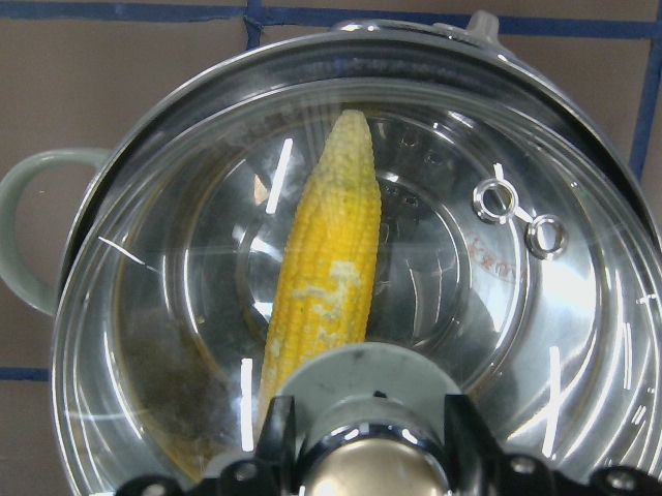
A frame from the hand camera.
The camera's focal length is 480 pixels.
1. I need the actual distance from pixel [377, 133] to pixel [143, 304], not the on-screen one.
0.132 m.
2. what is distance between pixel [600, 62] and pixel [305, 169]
0.197 m.
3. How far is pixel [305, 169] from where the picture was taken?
0.231 m.
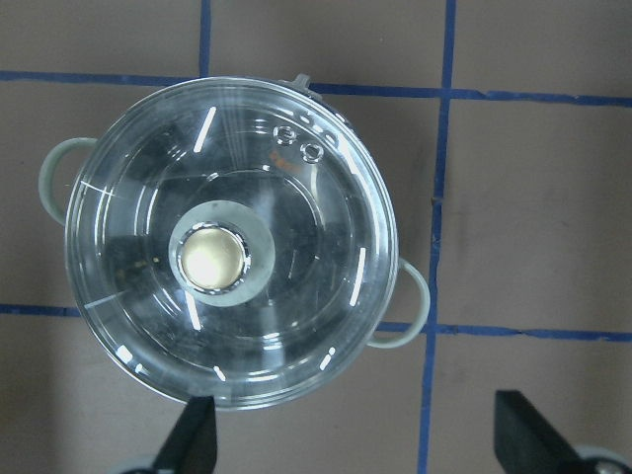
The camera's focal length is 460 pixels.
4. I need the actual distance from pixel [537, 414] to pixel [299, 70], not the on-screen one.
0.400 m.
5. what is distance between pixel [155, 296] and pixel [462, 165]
0.313 m.
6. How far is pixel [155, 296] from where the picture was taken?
0.378 m.
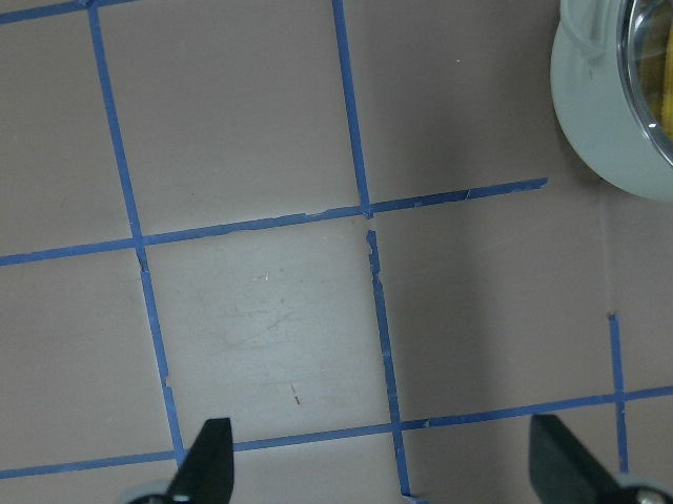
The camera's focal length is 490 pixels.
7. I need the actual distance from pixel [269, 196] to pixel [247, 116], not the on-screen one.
0.083 m.
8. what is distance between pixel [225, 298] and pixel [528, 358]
0.326 m.
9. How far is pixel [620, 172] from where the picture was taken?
0.430 m.
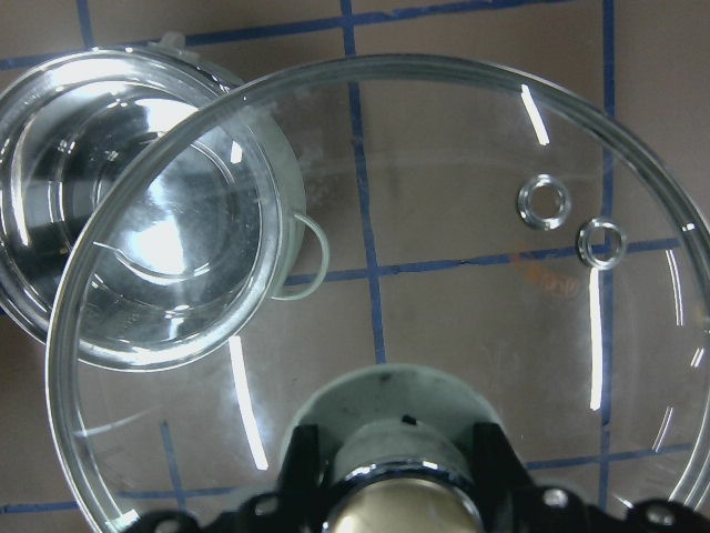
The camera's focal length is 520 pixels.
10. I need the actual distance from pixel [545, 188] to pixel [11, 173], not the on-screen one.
0.393 m.
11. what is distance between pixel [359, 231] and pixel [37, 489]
0.481 m.
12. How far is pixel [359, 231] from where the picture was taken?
0.480 m.
